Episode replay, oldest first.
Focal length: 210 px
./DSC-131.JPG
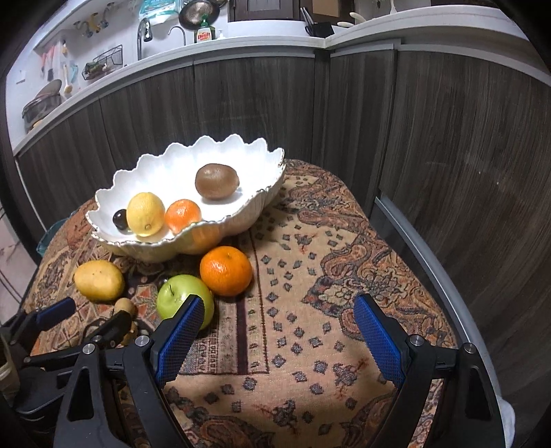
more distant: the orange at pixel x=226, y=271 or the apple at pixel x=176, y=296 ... The orange
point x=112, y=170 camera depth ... 65.0 centimeters
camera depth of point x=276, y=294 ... 18.7 centimeters
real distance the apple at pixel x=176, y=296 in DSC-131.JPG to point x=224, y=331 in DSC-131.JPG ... 5.0 centimeters
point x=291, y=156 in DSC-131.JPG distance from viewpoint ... 75.7 centimeters
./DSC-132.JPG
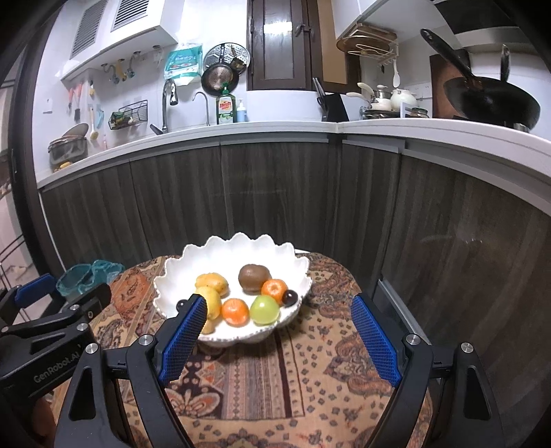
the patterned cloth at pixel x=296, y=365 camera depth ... 26.3 centimeters
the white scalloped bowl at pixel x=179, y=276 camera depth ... 39.7 centimeters
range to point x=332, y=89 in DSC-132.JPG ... 114.3 centimeters
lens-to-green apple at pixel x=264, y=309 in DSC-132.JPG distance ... 31.4 centimeters
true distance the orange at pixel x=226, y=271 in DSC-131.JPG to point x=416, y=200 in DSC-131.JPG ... 32.6 centimeters
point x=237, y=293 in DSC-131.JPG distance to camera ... 17.7 centimeters
